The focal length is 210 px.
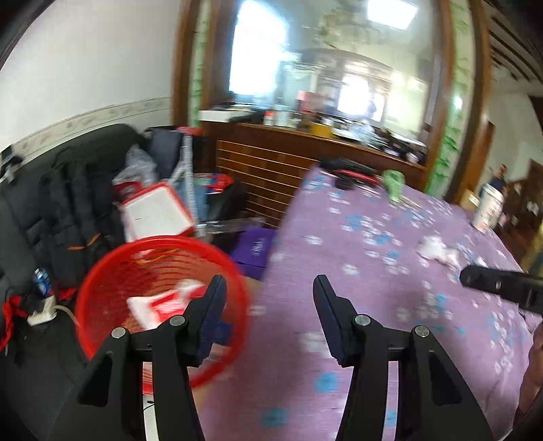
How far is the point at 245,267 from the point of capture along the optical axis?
941 millimetres

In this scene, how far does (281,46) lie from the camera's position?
84.2 centimetres

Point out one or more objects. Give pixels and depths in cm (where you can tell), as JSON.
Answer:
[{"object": "black sofa", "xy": [41, 210]}, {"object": "red-and-white carton", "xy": [163, 305], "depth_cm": 25.5}]

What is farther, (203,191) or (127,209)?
(203,191)

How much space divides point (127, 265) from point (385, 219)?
1.765 ft

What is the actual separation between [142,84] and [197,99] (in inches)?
16.86

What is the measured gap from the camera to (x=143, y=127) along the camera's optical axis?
1.122 meters

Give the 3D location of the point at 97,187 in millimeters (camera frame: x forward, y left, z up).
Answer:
(520, 584, 130)

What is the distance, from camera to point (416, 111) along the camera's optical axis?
76.1 cm

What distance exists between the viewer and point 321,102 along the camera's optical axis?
3.062 ft

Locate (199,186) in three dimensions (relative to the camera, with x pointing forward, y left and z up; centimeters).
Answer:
(95.1, 34.2, 18.9)

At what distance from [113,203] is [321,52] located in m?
1.183

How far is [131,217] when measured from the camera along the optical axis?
2.199 feet

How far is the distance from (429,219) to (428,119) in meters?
0.653

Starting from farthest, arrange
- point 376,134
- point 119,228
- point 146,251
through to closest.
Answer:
1. point 376,134
2. point 119,228
3. point 146,251

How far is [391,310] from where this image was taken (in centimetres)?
24.6

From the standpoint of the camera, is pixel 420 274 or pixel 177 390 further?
pixel 420 274

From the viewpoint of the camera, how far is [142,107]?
41.41 inches
